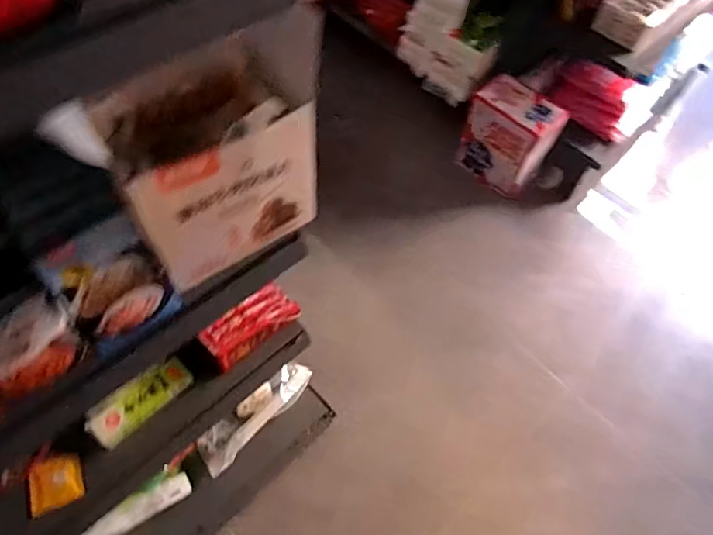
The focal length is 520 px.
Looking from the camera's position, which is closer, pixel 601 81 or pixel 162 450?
pixel 162 450

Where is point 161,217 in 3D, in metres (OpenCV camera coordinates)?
(-0.166, -0.043, 0.440)

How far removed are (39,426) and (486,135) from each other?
1.238 m

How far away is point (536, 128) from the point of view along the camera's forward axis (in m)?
1.306

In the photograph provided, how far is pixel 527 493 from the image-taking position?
46.21 inches

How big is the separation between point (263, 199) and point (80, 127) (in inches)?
6.80

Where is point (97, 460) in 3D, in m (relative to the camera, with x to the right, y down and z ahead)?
(-0.349, 0.261, 0.696)

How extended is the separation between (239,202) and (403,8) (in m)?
1.159

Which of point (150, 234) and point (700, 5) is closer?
point (150, 234)

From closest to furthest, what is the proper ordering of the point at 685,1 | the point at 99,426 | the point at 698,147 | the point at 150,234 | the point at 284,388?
1. the point at 150,234
2. the point at 99,426
3. the point at 284,388
4. the point at 685,1
5. the point at 698,147

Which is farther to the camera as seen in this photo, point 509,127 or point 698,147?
point 698,147

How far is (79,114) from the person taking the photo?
1.235ft

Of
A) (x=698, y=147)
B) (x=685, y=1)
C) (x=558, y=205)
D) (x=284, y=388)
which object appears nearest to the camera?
(x=284, y=388)

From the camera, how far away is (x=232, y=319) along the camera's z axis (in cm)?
80.0

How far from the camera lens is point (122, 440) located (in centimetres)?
70.9

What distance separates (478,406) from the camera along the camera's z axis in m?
1.400

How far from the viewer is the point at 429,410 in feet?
4.742

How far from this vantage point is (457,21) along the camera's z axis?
1338 mm

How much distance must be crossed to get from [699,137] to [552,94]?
1.442 metres

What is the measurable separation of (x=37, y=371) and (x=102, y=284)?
0.090m

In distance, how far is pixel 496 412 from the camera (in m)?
1.365

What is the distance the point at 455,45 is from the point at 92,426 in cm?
121.1

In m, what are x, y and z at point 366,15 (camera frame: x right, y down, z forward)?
(0.031, -0.750, 1.542)
